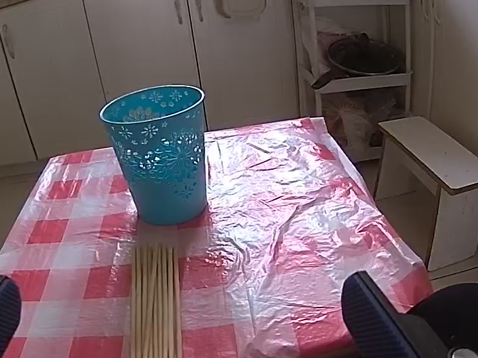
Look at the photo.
<question>What length does the teal cut-out basket at (154, 125) have?</question>
<answer>19.1 cm</answer>
<question>Teleop here, how wide is the teal cut-out basket at (154, 125) so I can set the jaws?</question>
<answer>11.0 cm</answer>
<question>Please report the distance between the lens and the chopstick at (154, 264).</question>
<answer>45.2 cm</answer>
<question>Depth of the teal cut-out basket at (154, 125) from the viewer?</question>
<answer>44.4 cm</answer>
